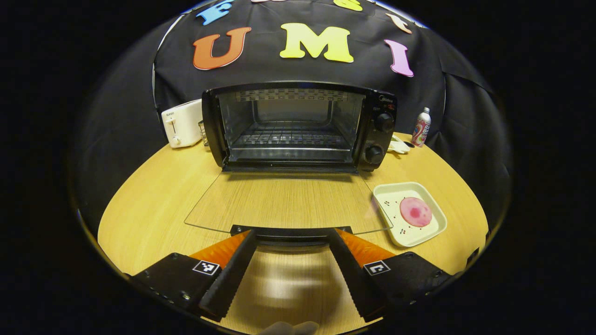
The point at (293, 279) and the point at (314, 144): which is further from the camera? the point at (314, 144)
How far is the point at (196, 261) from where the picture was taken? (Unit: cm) 6.3 cm
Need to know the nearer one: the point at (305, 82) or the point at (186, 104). the point at (305, 82)
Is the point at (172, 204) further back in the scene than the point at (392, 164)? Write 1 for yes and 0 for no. 0
